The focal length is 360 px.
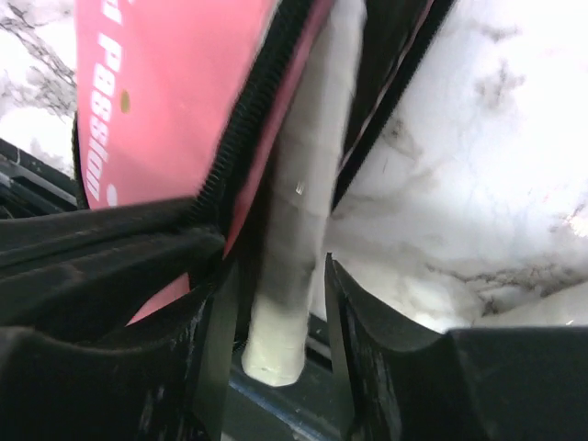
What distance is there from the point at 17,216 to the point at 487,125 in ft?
1.158

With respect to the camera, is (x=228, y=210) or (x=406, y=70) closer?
(x=228, y=210)

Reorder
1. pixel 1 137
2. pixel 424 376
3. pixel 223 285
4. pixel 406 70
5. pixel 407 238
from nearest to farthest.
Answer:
pixel 424 376 → pixel 223 285 → pixel 406 70 → pixel 407 238 → pixel 1 137

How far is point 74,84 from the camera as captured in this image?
0.230 metres

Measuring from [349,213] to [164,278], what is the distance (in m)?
0.104

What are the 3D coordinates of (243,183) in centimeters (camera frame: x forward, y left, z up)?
(9.2, 1.4, 1.0)

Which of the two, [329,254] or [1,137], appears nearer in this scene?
[329,254]

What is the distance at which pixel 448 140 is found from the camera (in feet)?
0.477

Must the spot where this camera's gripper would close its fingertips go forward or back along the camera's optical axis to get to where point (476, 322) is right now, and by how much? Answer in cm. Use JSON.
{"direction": "forward", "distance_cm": 1.9}

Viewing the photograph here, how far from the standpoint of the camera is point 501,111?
0.134 m

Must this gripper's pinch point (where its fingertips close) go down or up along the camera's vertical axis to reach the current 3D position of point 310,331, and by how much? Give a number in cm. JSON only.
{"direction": "down", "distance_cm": 4.8}

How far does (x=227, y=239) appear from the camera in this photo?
0.347 feet

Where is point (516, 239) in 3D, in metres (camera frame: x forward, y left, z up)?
(0.147, -0.091, -0.007)

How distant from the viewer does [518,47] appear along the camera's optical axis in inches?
4.92

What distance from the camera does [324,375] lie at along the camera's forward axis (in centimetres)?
22.6

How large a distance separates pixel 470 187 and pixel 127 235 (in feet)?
0.427

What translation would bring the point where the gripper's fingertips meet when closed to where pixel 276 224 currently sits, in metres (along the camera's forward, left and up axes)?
(-0.028, 0.001, 0.019)

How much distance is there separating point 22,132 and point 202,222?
0.877ft

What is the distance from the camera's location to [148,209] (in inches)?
3.49

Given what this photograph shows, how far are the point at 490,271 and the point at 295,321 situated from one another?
0.089m

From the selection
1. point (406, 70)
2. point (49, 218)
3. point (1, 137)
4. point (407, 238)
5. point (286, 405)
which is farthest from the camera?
point (1, 137)

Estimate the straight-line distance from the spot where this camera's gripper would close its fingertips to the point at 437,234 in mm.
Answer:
72

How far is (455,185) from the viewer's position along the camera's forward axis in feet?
0.495

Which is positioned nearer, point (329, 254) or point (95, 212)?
point (95, 212)

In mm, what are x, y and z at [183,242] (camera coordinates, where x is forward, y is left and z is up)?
(90, 28, -5)

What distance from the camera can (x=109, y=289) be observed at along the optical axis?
0.082 metres

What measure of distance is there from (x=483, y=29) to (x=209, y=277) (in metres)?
0.130
